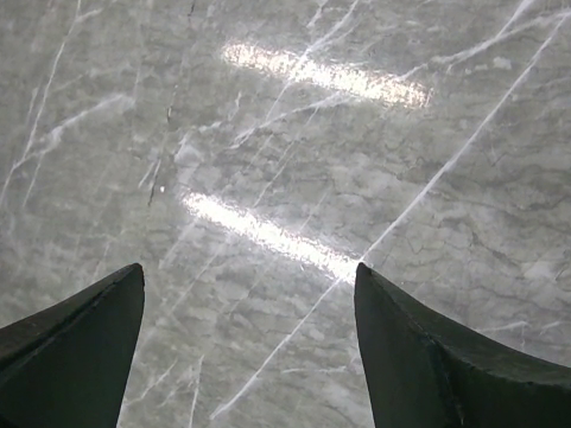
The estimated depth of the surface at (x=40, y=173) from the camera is 397 mm.
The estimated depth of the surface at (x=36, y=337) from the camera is 84 mm.
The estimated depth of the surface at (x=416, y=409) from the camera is 87 mm.
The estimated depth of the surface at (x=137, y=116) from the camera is 343 mm.
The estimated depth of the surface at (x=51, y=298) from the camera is 408 mm.
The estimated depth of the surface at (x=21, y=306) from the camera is 428 mm.
